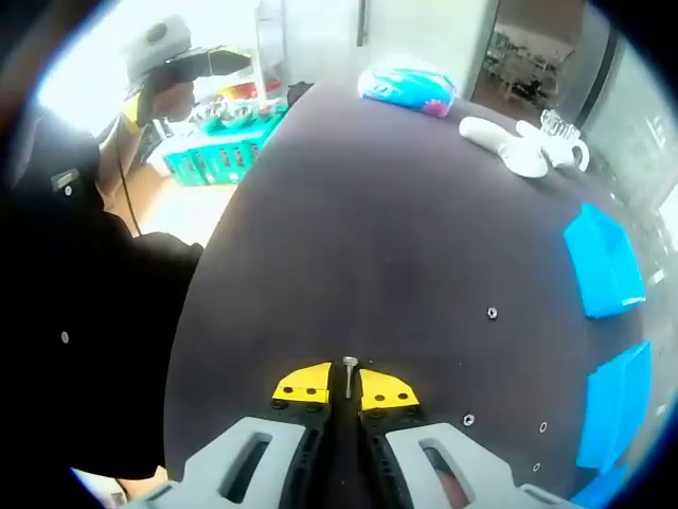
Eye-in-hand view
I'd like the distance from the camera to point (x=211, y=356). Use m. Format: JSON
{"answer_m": 0.118}
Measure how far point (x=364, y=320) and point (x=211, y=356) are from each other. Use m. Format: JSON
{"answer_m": 0.106}
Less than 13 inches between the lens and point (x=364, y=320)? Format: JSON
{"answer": true}
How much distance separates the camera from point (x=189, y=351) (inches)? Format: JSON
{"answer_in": 4.6}
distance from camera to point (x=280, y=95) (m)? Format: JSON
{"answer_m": 1.091}
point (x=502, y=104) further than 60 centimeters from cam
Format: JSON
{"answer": true}
